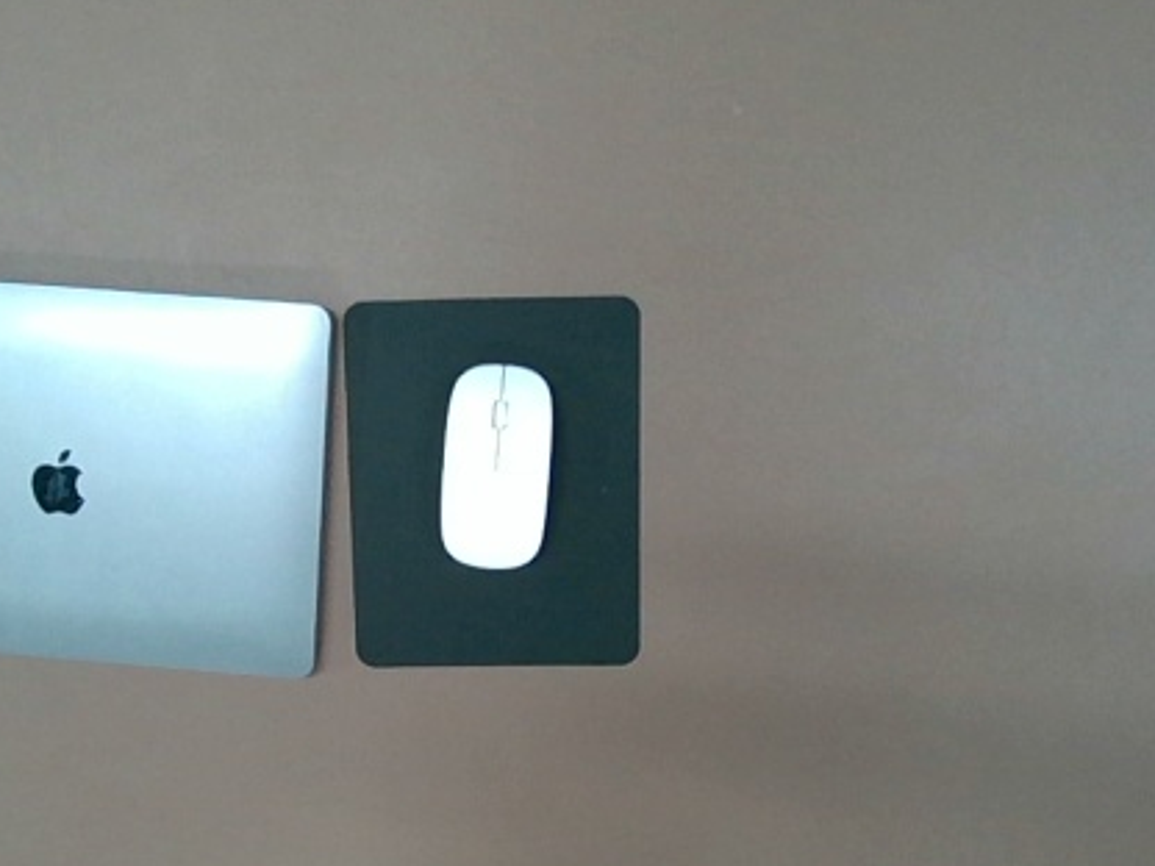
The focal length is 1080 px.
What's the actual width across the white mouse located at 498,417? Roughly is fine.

~6 cm.

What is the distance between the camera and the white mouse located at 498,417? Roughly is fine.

~59 cm.

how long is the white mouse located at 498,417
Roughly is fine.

~11 cm.

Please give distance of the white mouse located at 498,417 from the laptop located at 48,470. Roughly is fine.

~26 cm.

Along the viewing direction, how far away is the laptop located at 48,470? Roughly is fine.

~61 cm.

